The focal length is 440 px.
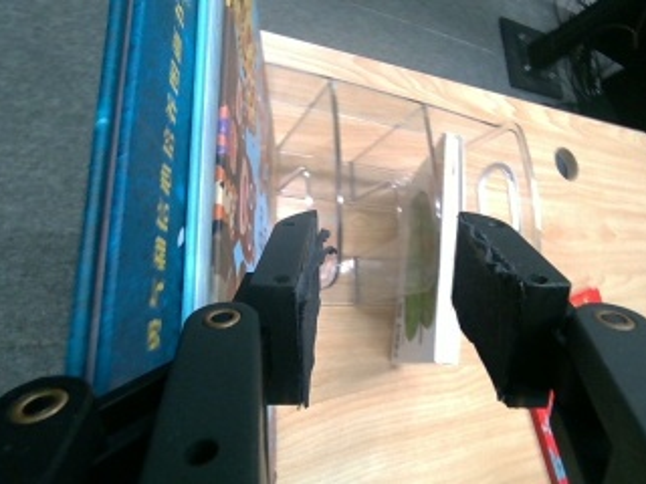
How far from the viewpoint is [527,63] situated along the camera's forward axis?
168.8 cm

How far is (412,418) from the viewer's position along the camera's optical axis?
16.39 inches

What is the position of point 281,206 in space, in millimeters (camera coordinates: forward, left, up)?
(400, 37, 32)

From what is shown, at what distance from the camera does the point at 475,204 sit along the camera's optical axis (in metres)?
0.384

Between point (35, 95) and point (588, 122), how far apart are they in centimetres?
105.9

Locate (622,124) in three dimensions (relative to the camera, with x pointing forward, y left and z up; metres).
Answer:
(1.458, -1.041, 0.410)

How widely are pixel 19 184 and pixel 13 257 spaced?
0.481 ft

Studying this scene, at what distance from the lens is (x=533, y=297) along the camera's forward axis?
0.246 feet

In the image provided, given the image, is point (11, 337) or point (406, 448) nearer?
point (406, 448)

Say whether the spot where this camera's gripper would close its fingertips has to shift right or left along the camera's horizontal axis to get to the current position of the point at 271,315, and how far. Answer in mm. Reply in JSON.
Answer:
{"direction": "left", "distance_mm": 25}

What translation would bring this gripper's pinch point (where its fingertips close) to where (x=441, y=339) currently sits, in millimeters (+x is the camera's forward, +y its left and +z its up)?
(184, -65, -65)

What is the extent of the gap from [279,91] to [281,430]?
0.272 metres

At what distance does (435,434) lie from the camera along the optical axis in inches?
16.64

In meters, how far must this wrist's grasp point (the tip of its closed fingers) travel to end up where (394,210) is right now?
0.355

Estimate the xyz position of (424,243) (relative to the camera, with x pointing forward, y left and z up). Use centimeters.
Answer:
(34.3, -8.1, -0.1)

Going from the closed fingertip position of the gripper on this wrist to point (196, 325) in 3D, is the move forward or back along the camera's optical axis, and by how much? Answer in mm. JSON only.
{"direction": "back", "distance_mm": 39}

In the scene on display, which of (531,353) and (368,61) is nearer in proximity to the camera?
(531,353)

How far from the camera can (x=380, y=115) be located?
1.126 feet

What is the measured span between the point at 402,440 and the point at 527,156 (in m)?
0.278

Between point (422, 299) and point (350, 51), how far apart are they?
120.6cm

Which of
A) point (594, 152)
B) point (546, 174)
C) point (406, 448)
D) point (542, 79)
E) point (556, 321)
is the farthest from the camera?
point (542, 79)

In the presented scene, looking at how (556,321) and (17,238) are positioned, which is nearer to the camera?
(556,321)

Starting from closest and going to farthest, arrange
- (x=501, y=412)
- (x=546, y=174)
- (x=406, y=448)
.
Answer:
(x=406, y=448)
(x=501, y=412)
(x=546, y=174)

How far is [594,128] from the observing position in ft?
2.149

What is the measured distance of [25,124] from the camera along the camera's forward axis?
36.34 inches

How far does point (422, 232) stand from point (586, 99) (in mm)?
1702

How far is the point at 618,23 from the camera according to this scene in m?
1.435
